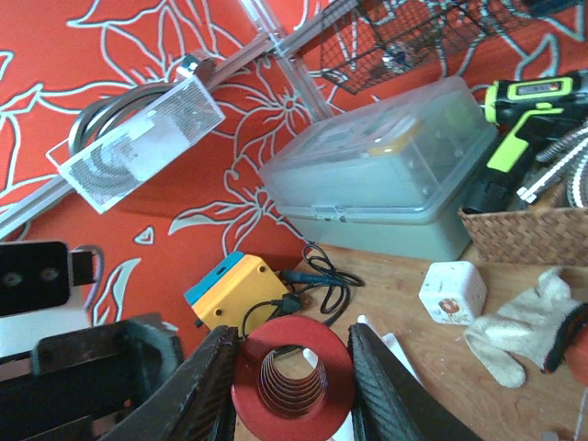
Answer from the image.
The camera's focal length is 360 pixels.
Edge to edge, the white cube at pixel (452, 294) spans 3.0 inches.
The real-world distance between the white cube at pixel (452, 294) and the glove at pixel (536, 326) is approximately 3.5 inches.
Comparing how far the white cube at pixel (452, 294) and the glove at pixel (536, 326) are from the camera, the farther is the white cube.
